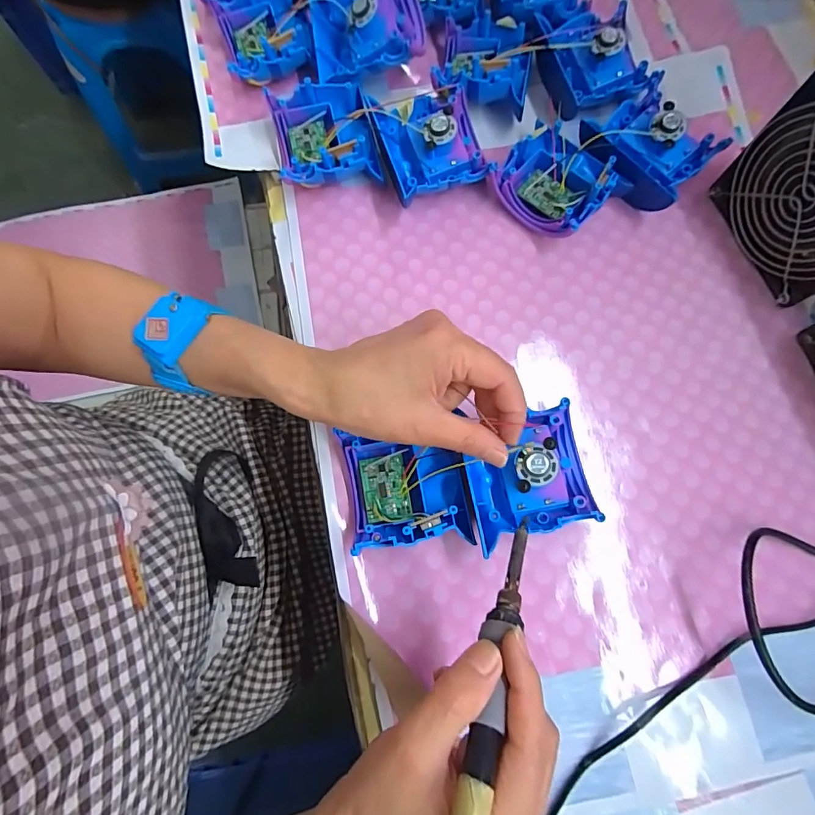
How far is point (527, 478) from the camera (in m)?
0.277
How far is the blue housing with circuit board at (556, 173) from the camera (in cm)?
35.8
